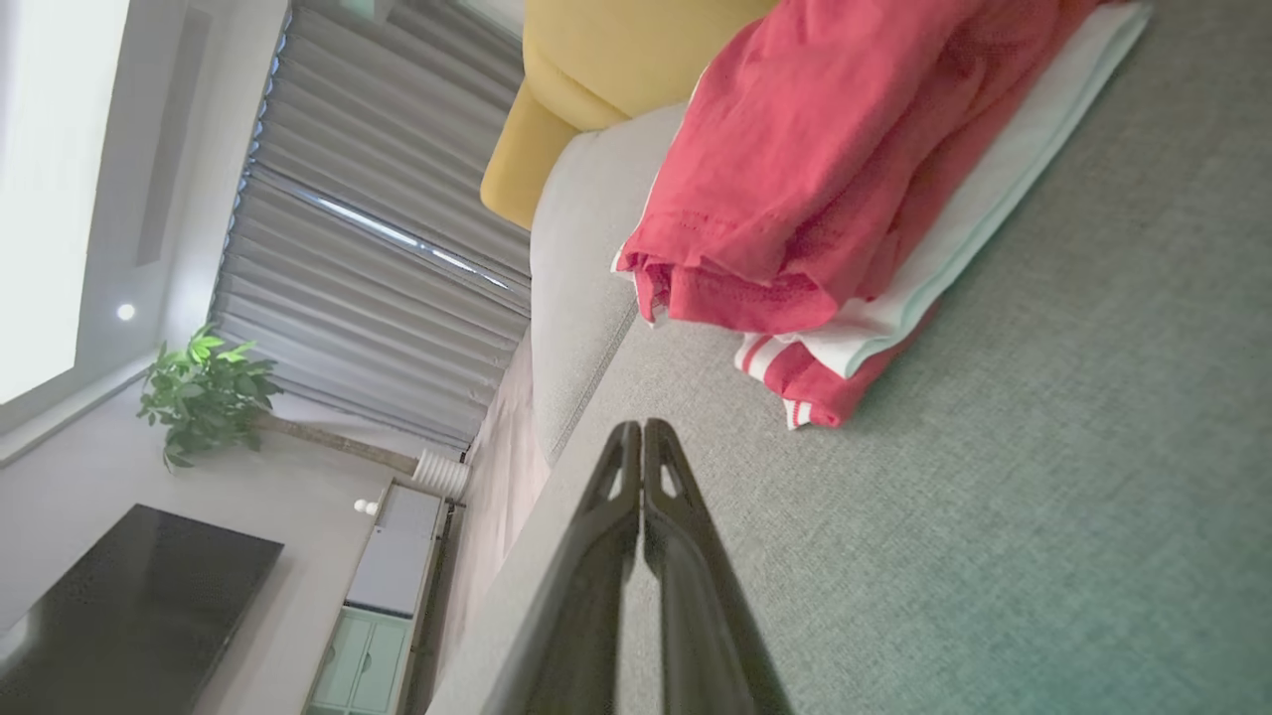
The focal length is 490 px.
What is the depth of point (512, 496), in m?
2.18
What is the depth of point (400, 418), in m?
3.97
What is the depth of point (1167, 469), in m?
0.10
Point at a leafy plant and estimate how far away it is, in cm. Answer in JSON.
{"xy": [205, 398], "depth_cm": 275.2}
